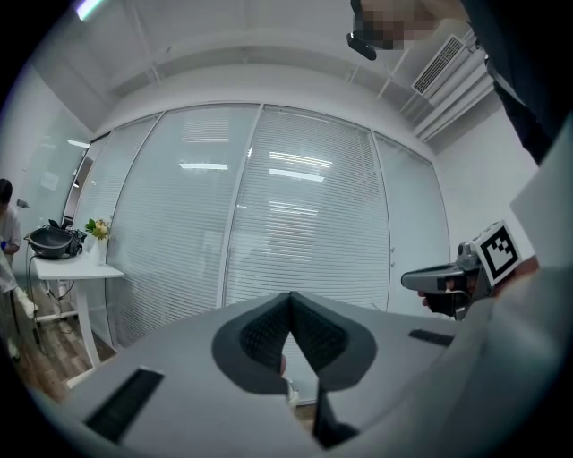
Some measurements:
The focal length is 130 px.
How far does point column 334, row 264 lie from the point of view of this shot? Use centimeters. Number only.
72.4
Point column 244, row 271 — depth? Use centimeters. Number only.
66.2
Which one's further back, point column 360, row 114 or point column 190, row 170?
point column 360, row 114
How far off is point column 218, row 120 from whoever took this picture? Use centimeters. Number only.
78.1
